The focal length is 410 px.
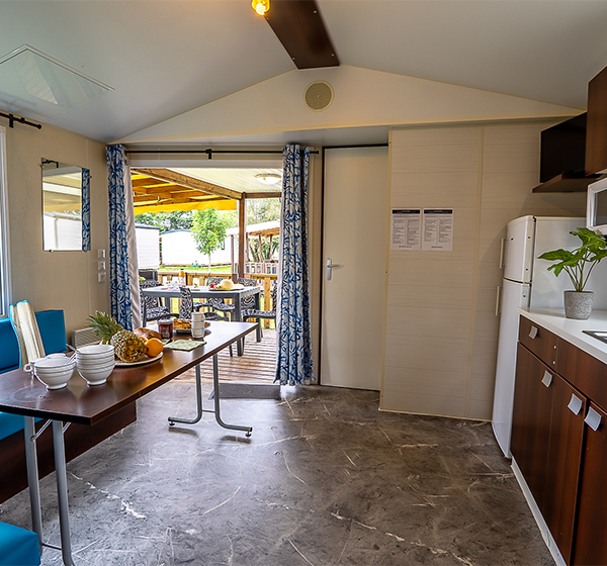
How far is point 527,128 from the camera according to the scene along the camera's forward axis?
2.94 m

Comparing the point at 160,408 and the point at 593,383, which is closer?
the point at 593,383

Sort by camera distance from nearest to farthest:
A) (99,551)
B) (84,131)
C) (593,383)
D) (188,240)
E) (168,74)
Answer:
(593,383) → (99,551) → (168,74) → (84,131) → (188,240)

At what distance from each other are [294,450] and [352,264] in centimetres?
175

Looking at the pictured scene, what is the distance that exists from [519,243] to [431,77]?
1356mm

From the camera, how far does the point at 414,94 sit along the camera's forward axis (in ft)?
9.83

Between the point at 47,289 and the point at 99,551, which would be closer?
the point at 99,551

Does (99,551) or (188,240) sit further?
(188,240)

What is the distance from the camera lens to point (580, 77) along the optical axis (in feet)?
7.96

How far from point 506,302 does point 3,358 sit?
3.31 meters

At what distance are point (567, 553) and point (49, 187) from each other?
152 inches

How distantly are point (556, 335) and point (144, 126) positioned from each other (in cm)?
347

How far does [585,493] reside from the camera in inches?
57.7

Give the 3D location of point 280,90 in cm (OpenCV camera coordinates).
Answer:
(-18, -153, 325)

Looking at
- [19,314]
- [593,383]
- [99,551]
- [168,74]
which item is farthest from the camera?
[168,74]

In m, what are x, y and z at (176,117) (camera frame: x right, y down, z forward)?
(-1.10, -1.43, 3.53)

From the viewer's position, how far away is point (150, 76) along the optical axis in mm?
2893

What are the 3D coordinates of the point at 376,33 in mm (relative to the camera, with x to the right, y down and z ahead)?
(461, -1567, 2562)

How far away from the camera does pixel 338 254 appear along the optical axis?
380cm

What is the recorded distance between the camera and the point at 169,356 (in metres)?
1.98

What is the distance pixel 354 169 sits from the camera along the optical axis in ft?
12.1

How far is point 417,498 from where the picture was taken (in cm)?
220
